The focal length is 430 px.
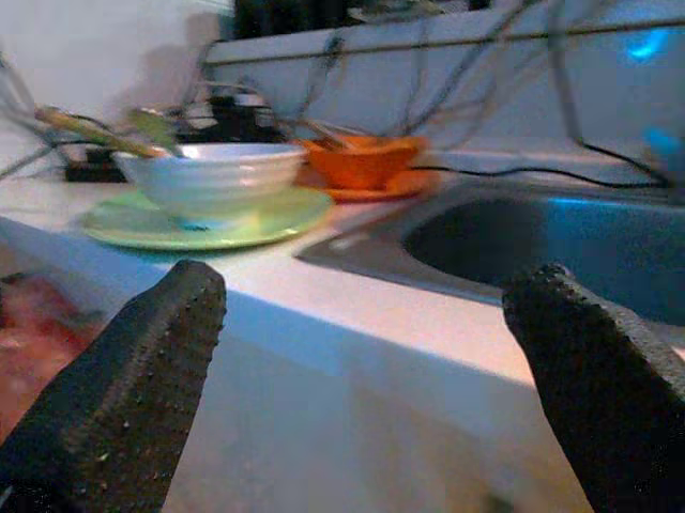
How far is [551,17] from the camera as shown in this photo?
0.553 metres

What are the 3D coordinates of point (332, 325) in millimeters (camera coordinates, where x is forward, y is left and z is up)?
(234, 6, -41)

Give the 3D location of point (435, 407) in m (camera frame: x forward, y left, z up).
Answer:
(0.209, -0.044, -0.077)

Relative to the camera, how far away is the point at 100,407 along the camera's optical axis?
0.178 feet

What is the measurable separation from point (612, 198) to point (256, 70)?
703mm

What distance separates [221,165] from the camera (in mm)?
318

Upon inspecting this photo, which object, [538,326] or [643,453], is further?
[538,326]

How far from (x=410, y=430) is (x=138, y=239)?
0.245 meters

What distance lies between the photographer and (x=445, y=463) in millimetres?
220

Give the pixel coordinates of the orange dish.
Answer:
(360, 162)

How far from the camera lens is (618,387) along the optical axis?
0.067 metres

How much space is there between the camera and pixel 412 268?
0.307 m

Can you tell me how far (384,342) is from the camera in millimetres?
217

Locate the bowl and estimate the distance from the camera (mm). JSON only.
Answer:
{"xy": [208, 177], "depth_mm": 322}

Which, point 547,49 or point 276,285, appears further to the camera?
point 547,49

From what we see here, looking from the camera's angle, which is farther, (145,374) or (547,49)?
(547,49)

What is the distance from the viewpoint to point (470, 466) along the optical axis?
21.0 cm

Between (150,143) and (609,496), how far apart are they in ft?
1.054

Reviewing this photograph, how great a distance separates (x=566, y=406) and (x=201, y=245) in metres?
0.284
